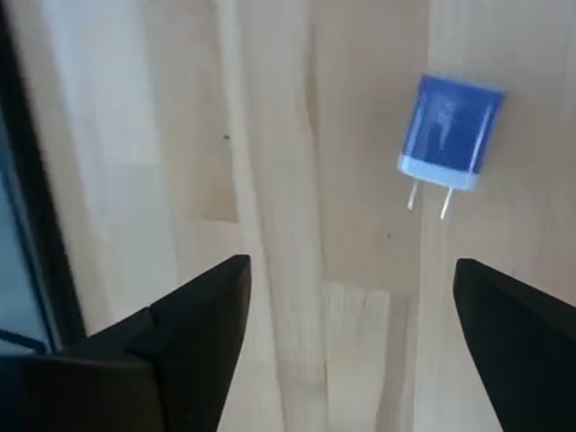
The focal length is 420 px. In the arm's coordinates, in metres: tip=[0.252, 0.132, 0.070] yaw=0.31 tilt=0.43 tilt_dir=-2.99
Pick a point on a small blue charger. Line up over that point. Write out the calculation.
Small blue charger: pixel (449, 128)
Where the gripper would land: (415, 198)
Offset right in the image ≈ 0.015 m
Offset up in the image ≈ 0.033 m
Image right, in the arm's axes = (cos(yaw), sin(yaw)) = (cos(0.31), sin(0.31)) = (0.952, 0.305)
Image up, in the arm's axes = (-sin(yaw), cos(yaw)) = (-0.305, 0.952)
Move = offset right · image right + offset up · image up = 0.015 · (0.952, 0.305) + 0.033 · (-0.305, 0.952) = (0.004, 0.036) m
Goal = tip + move = (0.252, 0.132) + (0.004, 0.036) = (0.256, 0.168) m
Length of the move = √(0.004² + 0.036²) = 0.036 m
Lined up before moving (within 0.02 m)? 0.036 ≥ 0.02, so no
